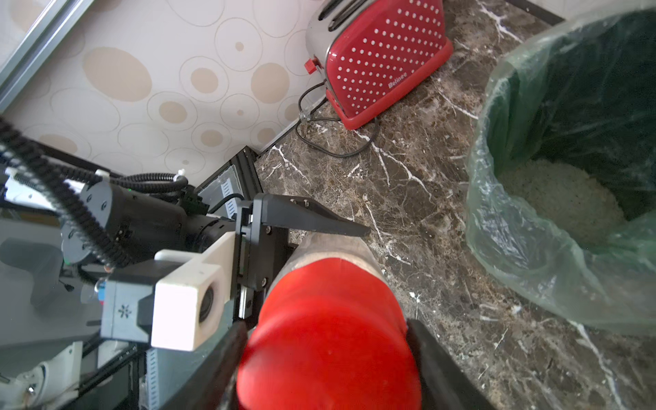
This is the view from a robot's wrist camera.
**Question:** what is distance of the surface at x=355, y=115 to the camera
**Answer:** The camera is 53.1 centimetres from the surface at x=355, y=115.

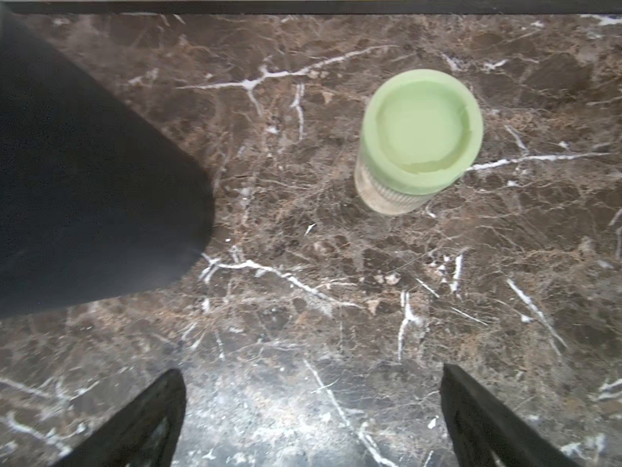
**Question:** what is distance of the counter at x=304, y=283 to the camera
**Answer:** The camera is 30.8 centimetres from the counter at x=304, y=283.

